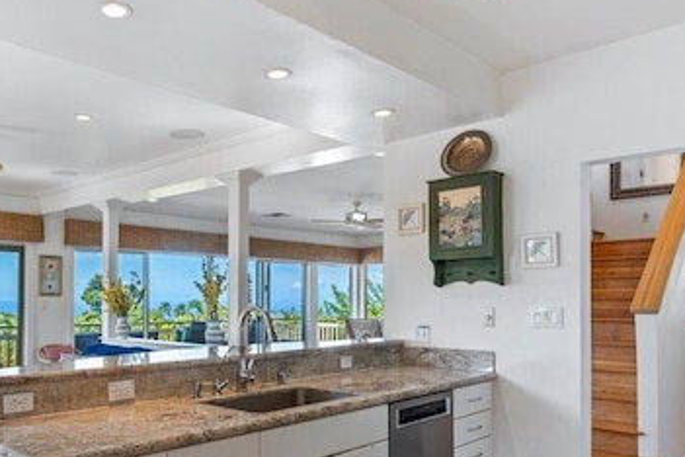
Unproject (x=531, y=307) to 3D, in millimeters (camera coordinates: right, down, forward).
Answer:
(1007, 448, 3544)

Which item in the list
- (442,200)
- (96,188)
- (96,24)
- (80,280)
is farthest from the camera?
(80,280)

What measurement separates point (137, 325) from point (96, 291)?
0.77 m

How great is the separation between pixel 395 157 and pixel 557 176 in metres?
0.99

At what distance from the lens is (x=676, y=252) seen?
5.06 metres

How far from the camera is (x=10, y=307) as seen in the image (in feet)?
22.1

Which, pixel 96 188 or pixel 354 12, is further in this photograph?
pixel 96 188

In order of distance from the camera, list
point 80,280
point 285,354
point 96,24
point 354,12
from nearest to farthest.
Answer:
point 96,24
point 354,12
point 285,354
point 80,280

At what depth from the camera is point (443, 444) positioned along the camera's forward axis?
3.09m

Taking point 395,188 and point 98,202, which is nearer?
point 395,188

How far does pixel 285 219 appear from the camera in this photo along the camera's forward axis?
9734 millimetres

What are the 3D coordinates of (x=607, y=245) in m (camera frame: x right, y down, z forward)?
(2.26, 0.18, 5.85)

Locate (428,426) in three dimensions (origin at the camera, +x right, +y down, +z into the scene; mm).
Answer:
(403, 963, 2974)

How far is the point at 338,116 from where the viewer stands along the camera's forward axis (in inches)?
137

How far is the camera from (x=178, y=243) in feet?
28.1

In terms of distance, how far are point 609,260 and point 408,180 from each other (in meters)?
2.59

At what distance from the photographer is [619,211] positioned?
672cm

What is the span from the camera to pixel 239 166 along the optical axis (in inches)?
197

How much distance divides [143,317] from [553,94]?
255 inches

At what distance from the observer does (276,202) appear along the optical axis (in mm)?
7981

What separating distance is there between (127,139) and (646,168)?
5314 mm

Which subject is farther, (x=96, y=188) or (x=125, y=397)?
(x=96, y=188)

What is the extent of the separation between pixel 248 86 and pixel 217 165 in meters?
2.33
